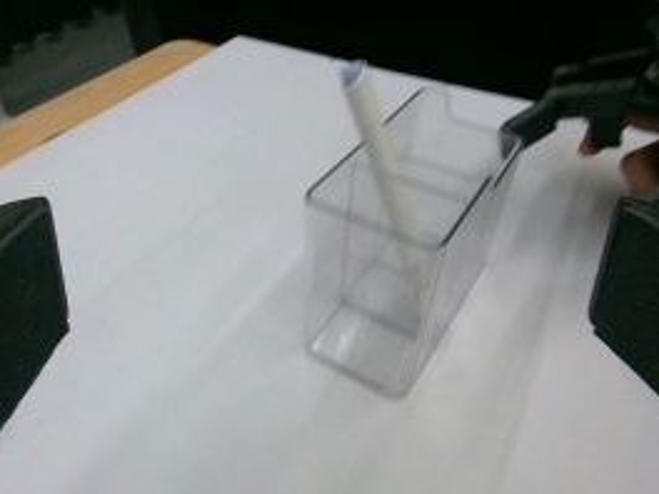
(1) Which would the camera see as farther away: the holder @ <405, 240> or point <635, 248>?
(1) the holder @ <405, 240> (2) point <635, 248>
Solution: (1)
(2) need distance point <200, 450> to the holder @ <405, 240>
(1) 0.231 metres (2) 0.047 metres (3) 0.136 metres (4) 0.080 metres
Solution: (3)
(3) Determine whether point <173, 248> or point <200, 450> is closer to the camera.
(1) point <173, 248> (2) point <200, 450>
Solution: (2)
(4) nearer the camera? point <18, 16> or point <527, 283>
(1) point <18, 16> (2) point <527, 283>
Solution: (2)
